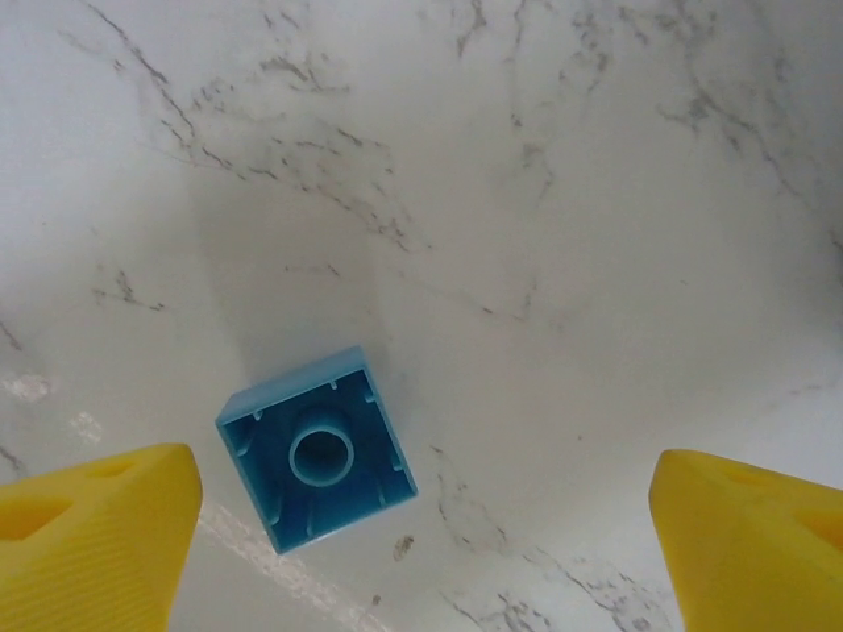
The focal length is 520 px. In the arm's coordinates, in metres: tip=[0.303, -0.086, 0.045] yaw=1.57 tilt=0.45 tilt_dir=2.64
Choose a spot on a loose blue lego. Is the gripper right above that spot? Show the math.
Loose blue lego: pixel (316, 448)
Where the gripper would land: (409, 444)
Offset right in the image ≈ -0.019 m
Offset up in the image ≈ -0.002 m
Image right, in the arm's axes = (cos(yaw), sin(yaw)) = (cos(1.57), sin(1.57)) = (0.001, 1.000)
Image up, in the arm's axes = (-sin(yaw), cos(yaw)) = (-1.000, 0.001)
Move = offset right × image right + offset up × image up = -0.019 × (0.001, 1.000) + (-0.002) × (-1.000, 0.001) = (0.002, -0.019) m
New position = tip + move = (0.303, -0.086) + (0.002, -0.019) = (0.305, -0.105) m
Length of the move = √(0.002² + (-0.019)²) = 0.019 m
Lined up (within 0.02 m)? 0.019 < 0.02, so yes
